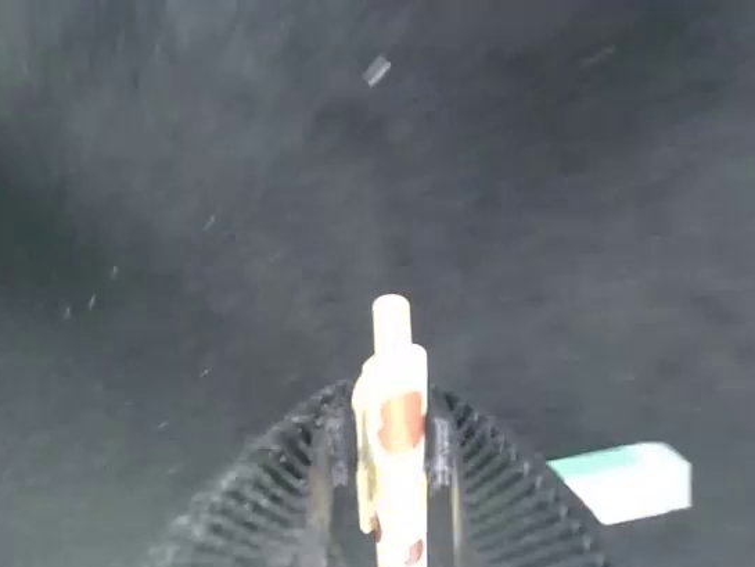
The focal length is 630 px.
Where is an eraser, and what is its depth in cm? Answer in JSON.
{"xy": [636, 481], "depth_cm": 19.7}
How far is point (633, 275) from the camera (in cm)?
19.8
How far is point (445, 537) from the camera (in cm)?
20.0
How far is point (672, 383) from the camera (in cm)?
20.6
